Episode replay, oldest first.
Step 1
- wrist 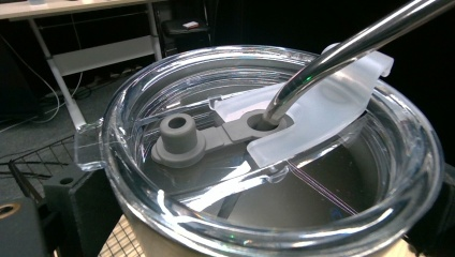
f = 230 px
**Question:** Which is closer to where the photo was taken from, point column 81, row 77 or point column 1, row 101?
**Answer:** point column 1, row 101

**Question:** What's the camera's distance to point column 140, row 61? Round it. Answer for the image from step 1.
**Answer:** 7 feet

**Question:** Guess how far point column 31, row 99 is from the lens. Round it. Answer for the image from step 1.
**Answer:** 5 feet

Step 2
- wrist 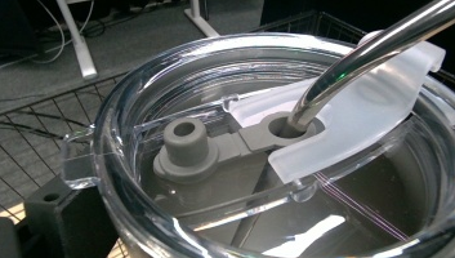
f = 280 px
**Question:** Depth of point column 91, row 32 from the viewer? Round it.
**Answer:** 6 feet

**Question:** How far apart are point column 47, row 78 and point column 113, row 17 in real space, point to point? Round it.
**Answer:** 2 feet

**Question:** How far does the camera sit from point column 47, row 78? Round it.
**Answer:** 5 feet

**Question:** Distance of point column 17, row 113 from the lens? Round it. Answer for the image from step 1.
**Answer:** 5 feet

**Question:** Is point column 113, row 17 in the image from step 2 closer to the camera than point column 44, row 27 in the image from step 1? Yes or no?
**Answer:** no

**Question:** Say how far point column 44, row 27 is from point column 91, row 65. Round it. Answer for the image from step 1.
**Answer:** 1 foot

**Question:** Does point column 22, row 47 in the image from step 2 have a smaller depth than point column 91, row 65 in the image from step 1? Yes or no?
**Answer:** yes

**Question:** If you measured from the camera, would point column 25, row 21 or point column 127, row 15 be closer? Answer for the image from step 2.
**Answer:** point column 25, row 21

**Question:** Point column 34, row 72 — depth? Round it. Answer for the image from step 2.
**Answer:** 5 feet

